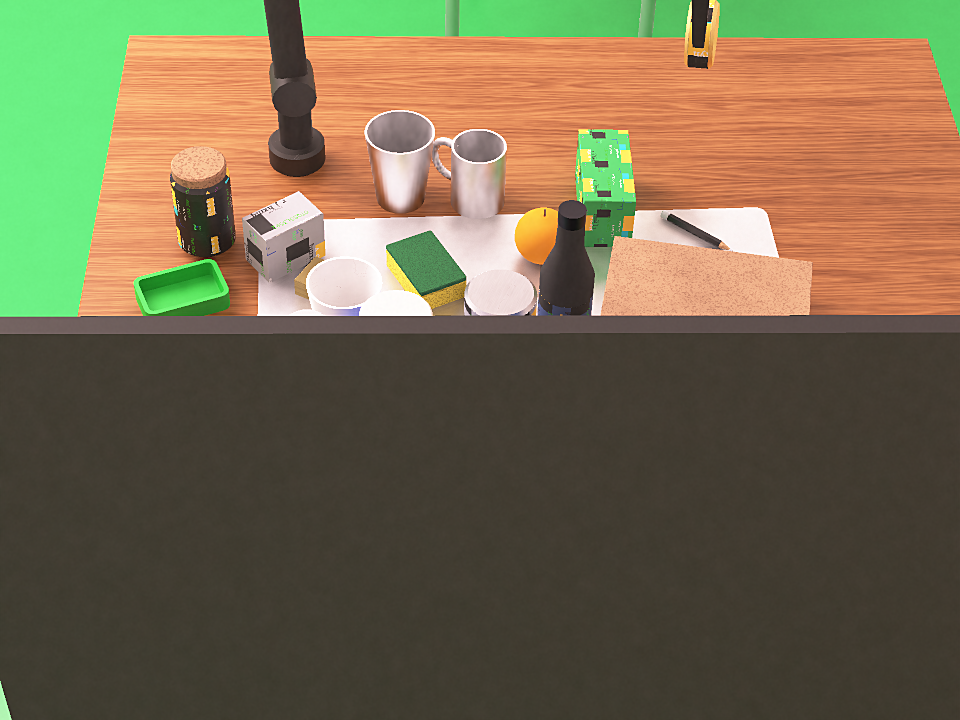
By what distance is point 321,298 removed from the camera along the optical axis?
2.07m

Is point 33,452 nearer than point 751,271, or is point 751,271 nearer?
point 33,452

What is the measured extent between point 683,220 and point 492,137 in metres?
0.26

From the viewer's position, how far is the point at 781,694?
1.81 m

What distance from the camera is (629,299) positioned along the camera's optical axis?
2.07 m

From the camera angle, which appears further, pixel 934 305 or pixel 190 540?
pixel 934 305

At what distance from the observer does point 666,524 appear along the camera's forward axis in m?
1.61

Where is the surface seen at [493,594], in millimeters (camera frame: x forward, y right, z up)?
(1679, 13, -218)

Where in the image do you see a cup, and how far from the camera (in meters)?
[400,158], 2.167 meters

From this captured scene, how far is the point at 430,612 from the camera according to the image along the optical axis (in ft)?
5.57

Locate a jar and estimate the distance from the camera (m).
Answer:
(202,201), 2.111 m

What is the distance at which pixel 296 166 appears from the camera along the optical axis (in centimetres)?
227.3

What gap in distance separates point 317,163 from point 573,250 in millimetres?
488

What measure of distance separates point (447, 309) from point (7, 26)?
199.3 cm

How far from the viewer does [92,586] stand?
5.430 feet

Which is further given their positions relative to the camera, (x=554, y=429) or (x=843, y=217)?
(x=843, y=217)

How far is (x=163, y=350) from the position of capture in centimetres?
143.7

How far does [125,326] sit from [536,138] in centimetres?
102.6

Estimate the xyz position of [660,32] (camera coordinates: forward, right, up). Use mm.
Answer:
(3802, 380, 689)
